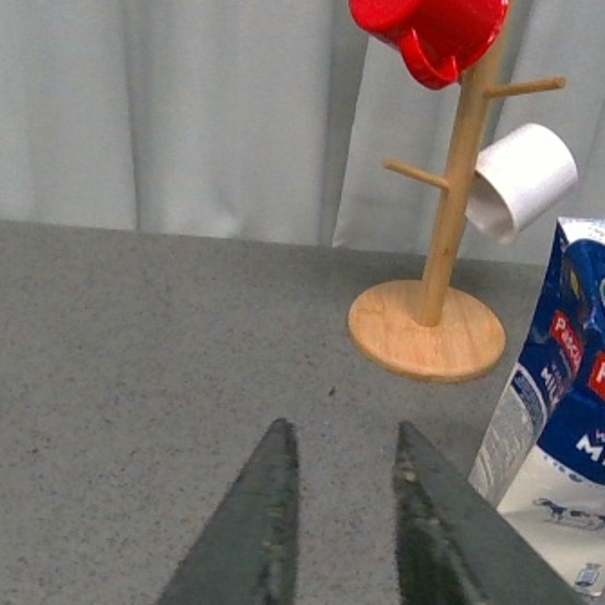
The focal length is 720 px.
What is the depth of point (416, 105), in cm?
62.4
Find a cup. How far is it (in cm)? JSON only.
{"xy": [528, 170], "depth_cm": 51.9}
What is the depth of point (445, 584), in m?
0.077
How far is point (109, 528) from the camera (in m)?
0.424
